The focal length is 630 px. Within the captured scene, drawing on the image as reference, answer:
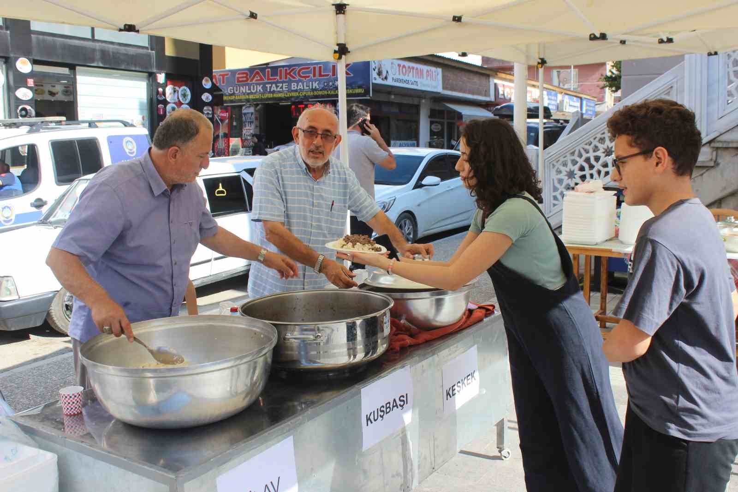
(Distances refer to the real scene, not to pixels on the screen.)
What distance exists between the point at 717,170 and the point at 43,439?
807 centimetres

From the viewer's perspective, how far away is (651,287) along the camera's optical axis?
1.67 m

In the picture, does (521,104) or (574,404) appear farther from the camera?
(521,104)

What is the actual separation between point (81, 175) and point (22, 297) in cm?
226

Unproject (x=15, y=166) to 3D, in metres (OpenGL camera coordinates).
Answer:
(-3.90, 0.88, -6.98)

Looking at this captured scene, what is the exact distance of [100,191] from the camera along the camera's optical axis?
2.25 m

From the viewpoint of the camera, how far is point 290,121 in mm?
19109

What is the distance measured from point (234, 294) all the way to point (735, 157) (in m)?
6.24

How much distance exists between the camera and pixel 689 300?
5.59 ft

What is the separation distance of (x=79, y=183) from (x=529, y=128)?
15.3 m

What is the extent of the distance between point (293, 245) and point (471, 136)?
3.11ft

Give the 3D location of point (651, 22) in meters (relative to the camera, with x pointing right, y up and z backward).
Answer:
(2.00, 1.59, -4.48)

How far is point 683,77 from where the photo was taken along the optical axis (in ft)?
26.4

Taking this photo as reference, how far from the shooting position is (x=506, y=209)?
2.30 meters

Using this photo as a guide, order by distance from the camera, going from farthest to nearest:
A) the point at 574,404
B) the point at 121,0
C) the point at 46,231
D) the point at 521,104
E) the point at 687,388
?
the point at 521,104 → the point at 46,231 → the point at 121,0 → the point at 574,404 → the point at 687,388

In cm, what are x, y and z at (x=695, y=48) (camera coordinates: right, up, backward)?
(299, 180, -578)

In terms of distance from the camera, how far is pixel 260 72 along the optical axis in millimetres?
17547

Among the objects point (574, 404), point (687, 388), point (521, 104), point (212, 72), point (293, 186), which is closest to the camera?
point (687, 388)

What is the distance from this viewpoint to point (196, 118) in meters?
2.32

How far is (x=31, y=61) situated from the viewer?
11.4 meters

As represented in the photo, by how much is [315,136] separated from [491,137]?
1041 millimetres

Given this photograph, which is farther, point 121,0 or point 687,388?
point 121,0
